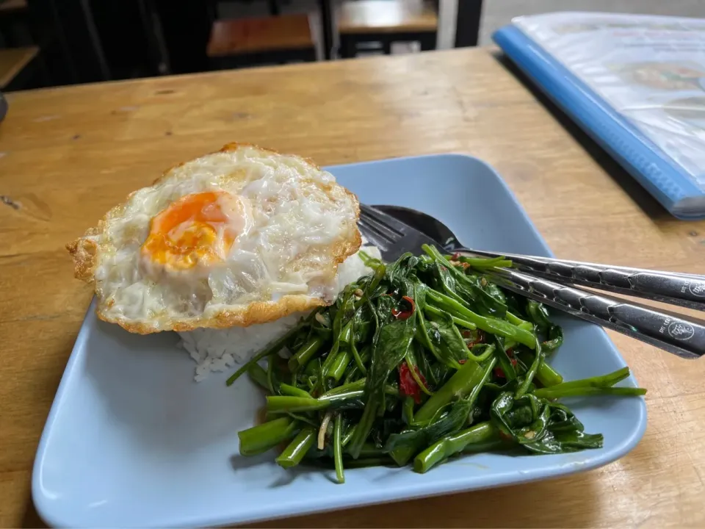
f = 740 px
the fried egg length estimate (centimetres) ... 12
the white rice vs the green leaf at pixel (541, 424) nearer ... green leaf
